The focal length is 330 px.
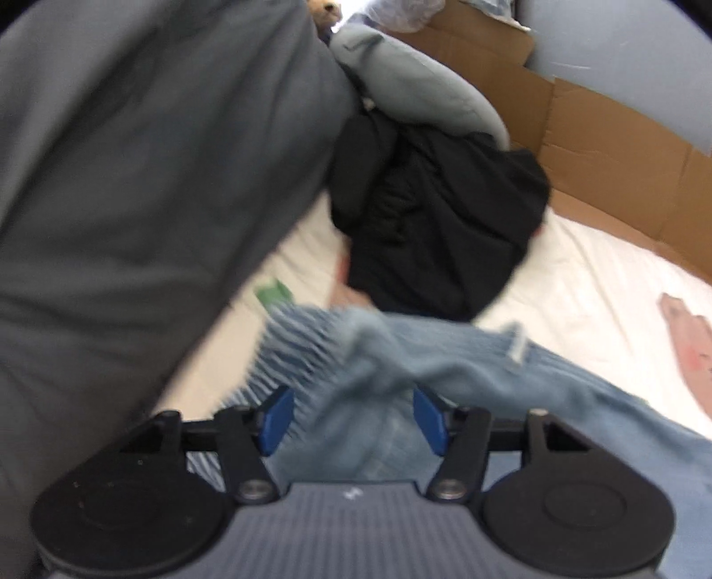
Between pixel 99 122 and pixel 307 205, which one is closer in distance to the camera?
pixel 99 122

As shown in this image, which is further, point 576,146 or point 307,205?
point 576,146

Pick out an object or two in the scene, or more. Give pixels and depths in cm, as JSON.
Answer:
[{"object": "black garment", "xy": [440, 222], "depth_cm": 26.2}]

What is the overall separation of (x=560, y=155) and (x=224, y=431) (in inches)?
23.87

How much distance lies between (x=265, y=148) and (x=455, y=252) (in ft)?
0.61

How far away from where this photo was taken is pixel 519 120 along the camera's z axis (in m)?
0.43

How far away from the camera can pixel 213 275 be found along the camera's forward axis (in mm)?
289

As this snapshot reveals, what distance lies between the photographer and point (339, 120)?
0.30m

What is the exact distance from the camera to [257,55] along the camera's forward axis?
0.22m

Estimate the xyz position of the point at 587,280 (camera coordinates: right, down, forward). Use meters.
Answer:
(0.267, -0.037, 0.304)

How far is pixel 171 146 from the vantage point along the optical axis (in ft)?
0.66

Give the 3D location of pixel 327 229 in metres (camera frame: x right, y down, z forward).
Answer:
(-0.025, -0.085, 0.325)

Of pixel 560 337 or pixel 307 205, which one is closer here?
pixel 560 337

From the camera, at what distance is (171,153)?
203 millimetres

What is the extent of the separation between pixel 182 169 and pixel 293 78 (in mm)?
143

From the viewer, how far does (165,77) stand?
0.557ft

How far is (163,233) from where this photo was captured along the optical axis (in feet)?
0.75

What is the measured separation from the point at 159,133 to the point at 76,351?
17.3cm
